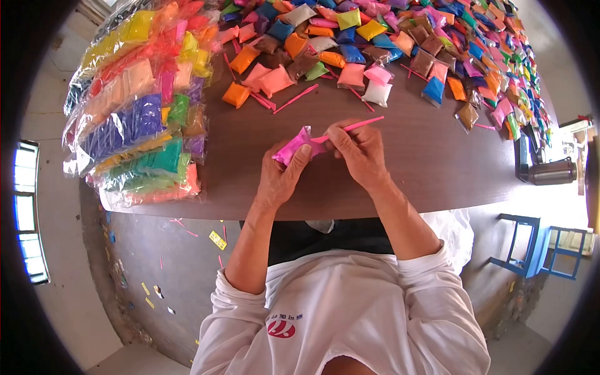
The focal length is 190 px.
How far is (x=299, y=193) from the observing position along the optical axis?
35.0cm

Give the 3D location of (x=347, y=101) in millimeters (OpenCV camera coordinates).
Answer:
(74, -162, 343)

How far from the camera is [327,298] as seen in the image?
0.861 feet

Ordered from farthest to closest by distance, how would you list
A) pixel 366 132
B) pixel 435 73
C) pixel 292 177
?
pixel 435 73 > pixel 292 177 > pixel 366 132

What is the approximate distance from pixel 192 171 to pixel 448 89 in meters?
0.605

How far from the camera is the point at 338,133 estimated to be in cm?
25.3

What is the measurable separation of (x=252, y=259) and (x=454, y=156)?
1.518 feet

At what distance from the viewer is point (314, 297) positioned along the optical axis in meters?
0.275

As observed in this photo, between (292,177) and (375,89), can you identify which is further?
(375,89)

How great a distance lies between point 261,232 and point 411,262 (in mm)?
273

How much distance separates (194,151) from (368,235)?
45.3 centimetres

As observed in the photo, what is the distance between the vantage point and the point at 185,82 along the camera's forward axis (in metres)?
0.264

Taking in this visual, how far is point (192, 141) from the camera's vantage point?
0.328 m

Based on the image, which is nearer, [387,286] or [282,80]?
[387,286]

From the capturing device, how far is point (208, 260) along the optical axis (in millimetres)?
1022

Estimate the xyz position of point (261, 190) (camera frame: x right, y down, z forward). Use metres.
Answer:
(-0.075, 0.010, 0.298)

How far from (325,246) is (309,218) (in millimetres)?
149

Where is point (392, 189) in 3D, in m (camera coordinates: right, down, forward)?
(0.126, 0.008, 0.273)

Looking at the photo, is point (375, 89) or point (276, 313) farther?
point (375, 89)

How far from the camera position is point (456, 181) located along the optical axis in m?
0.335

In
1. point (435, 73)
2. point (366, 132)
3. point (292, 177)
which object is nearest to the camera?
point (366, 132)

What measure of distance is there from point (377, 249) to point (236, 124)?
0.440m

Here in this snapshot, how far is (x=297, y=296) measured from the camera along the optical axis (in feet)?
1.048
